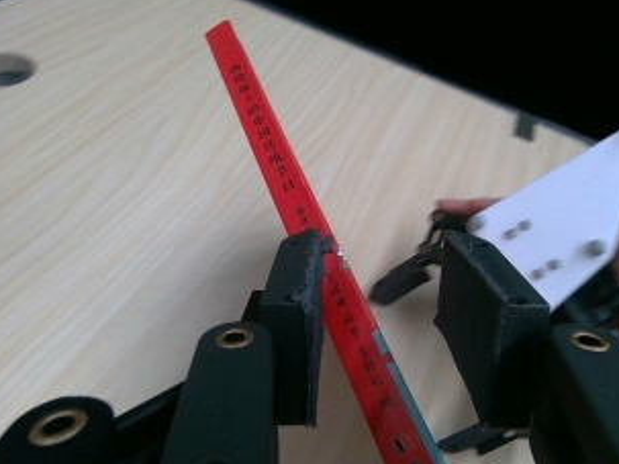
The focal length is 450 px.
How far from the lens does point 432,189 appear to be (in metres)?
0.37

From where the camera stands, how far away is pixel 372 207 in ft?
1.16

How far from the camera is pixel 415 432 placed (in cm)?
9.4

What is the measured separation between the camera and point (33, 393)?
0.786ft

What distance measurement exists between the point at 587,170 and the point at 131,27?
0.44 m

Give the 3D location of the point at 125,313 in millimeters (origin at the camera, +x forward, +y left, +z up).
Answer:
(273, 109, -49)

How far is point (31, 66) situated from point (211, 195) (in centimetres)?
21.6

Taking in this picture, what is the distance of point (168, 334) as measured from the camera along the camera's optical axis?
26.8cm

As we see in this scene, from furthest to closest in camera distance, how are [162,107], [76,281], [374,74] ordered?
[374,74] → [162,107] → [76,281]

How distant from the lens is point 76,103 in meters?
0.38

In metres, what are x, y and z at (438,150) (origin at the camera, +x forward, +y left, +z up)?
(0.407, -0.121, 0.076)

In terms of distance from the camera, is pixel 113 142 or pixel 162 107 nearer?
pixel 113 142

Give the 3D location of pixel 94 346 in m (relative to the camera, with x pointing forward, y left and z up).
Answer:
(0.259, 0.120, -0.065)

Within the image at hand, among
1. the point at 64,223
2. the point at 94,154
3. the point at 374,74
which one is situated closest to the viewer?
the point at 64,223

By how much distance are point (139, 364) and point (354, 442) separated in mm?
127

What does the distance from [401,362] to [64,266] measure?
0.22m

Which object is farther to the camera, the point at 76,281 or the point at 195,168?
the point at 195,168

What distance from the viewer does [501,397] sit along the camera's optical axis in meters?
0.07

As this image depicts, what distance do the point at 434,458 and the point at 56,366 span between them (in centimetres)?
22.8

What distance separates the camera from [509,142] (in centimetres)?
43.1

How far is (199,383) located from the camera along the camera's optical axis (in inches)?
2.47

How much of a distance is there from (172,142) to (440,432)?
28.9cm

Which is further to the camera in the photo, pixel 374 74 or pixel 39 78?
pixel 374 74
